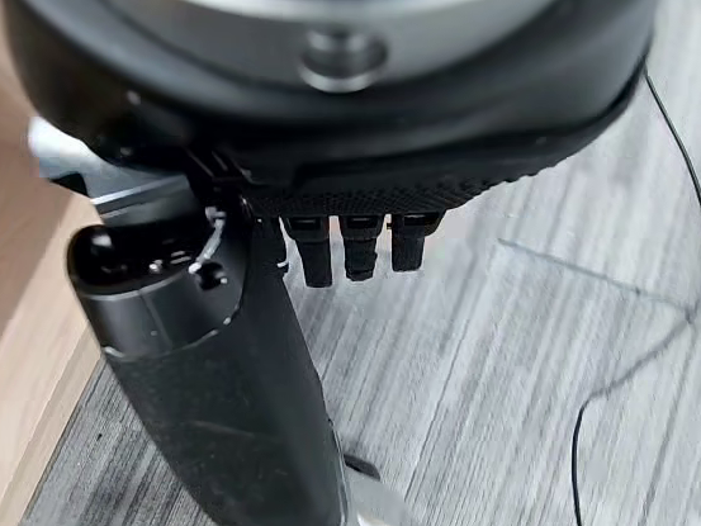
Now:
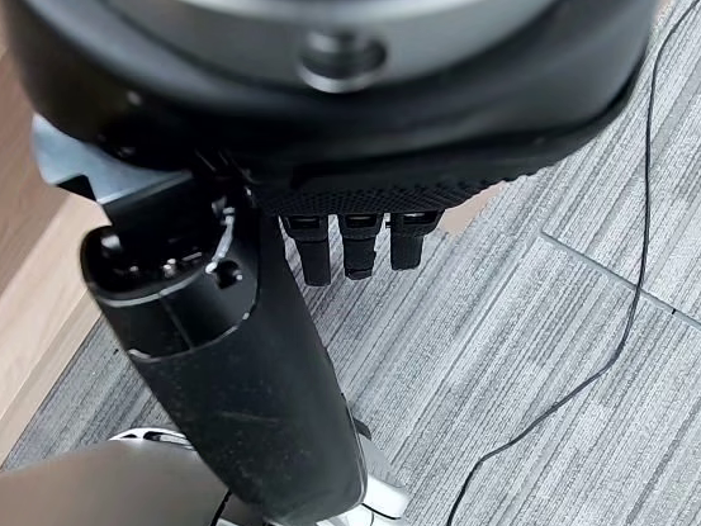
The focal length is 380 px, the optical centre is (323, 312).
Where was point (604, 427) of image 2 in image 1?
[600, 418]
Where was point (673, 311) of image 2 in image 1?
[638, 292]
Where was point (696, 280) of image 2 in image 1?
[651, 259]
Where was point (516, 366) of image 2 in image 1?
[505, 374]
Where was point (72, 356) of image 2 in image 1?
[53, 450]
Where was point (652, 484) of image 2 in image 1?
[660, 466]
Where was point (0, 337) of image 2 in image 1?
out of view
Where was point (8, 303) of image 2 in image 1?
out of view
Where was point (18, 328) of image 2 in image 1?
out of view
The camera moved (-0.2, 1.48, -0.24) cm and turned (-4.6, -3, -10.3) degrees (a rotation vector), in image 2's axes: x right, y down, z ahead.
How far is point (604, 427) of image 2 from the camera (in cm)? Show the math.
Match in image 1: (600, 418)
Lens distortion: small
With the camera's turn undone = (600, 418) rotated by (4.6, 3, 10.3) degrees = (603, 439)
Parallax in y = 439 - 427 = 12 px
Pixels from centre = 439 - 312 = 127 px
Depth = (focal length · move down - pixels from centre · move ahead) / parallax = (380 · 1.48 - 127 · (-0.24)) / 12 = (562.4 - (-30.48)) / 12 = 592.88 / 12 = 49.4 cm
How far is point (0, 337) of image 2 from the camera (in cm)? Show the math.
Match in image 1: out of view, so can't triangulate
Estimated depth ≈ 49.2 cm
